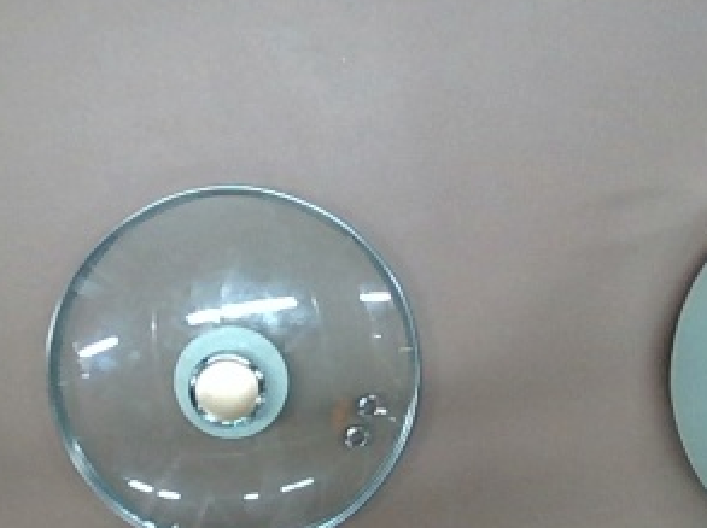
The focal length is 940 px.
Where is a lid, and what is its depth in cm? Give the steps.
Pixel: (232, 345)
Edge pixels: (49, 368), (418, 368)
Span in pixels = 418 - 49 = 369 px
Actual span ≈ 23.9 cm
Depth = focal length × actual span / span in pixels = 940 × 23.9 / 369 = 60.9 cm
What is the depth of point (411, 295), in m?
0.597
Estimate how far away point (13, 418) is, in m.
0.614
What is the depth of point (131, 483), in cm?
61.7
